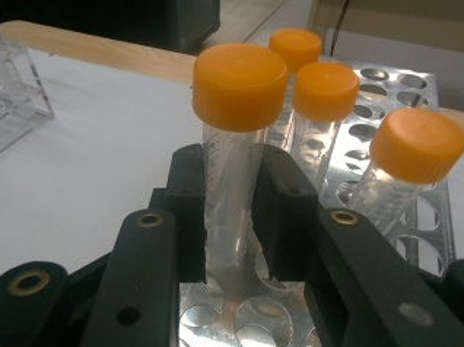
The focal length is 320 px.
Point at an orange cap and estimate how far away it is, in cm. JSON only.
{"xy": [238, 70], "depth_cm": 5.9}
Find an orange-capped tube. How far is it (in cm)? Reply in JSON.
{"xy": [418, 147], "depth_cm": 8.0}
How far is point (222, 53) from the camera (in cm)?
6.3
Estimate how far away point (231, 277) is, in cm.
11.1
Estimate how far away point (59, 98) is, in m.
0.332
